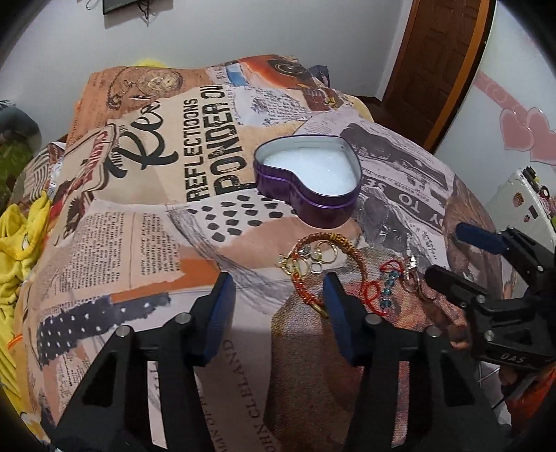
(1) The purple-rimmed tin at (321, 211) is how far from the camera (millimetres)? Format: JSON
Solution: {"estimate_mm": 162}
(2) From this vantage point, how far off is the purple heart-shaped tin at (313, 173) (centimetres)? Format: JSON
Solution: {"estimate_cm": 18.6}
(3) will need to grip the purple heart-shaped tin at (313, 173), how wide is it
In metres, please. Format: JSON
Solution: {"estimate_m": 0.093}
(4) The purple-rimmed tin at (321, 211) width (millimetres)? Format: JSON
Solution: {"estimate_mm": 93}
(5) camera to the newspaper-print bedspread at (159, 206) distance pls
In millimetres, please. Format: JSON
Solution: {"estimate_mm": 174}
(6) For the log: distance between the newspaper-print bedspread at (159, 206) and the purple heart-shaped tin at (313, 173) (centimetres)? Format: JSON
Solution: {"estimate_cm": 14.4}
